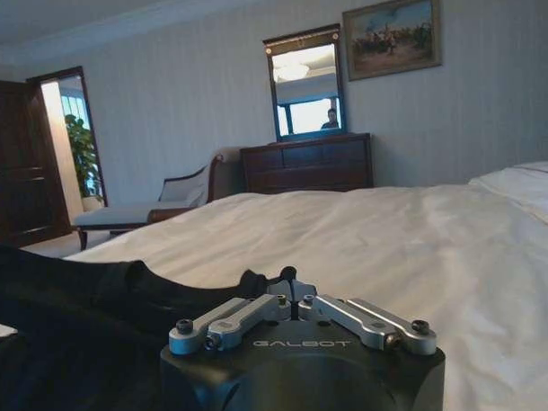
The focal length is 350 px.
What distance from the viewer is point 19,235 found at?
422.1cm

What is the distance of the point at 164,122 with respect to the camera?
4005 millimetres

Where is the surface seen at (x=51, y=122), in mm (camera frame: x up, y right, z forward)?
(1105, -2969, 4665)

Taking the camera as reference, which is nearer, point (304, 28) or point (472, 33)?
point (472, 33)

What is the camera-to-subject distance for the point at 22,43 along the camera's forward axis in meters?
4.263

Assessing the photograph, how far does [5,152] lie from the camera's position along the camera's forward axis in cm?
414.3

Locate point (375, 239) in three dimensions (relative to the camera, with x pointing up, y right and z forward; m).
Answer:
(-0.071, 0.209, 0.728)

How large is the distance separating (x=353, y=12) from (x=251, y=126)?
4.656 ft

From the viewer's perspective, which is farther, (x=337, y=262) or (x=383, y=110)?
(x=383, y=110)

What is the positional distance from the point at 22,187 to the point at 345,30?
415.0cm

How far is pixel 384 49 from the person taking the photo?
10.417 ft

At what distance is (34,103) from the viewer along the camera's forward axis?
4.534 metres

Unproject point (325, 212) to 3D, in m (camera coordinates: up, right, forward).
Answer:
(-0.022, 0.156, 1.066)

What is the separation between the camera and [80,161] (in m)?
5.303

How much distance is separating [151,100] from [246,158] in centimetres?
157.5

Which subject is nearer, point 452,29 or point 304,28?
point 452,29

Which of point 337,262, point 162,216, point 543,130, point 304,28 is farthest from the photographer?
point 304,28

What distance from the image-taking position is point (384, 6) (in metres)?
3.117

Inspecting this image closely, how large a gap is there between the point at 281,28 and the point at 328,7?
1.549 feet

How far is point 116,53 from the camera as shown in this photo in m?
4.043

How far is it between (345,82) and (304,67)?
416mm

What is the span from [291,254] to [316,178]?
8.006 ft

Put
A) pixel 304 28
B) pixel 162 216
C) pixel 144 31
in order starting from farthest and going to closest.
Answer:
pixel 144 31
pixel 304 28
pixel 162 216
